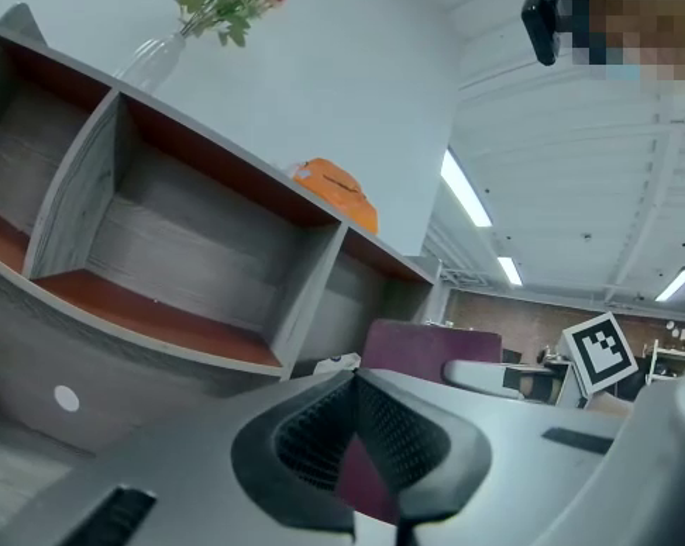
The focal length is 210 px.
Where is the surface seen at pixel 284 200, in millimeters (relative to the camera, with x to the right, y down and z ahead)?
(-81, -99, 279)

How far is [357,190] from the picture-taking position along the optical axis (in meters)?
0.339

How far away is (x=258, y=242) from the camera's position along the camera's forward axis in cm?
34.6

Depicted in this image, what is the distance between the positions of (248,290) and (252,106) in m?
0.329

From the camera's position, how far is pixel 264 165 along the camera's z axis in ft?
0.713

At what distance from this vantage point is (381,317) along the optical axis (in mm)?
502

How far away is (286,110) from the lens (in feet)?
1.111

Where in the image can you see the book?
(426,349)

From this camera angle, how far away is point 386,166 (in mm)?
494

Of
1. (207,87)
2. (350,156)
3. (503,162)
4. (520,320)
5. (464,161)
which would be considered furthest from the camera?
(520,320)

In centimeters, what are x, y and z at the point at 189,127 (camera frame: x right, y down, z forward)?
(-16.1, -14.8, 16.6)

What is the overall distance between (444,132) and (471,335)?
0.771 m

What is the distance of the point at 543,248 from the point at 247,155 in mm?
3639

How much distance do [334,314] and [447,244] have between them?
11.451 feet

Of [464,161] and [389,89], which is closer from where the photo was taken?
[389,89]

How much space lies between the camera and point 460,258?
364.8cm

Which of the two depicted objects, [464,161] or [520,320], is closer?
[464,161]

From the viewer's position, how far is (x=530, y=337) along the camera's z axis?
3.171 m
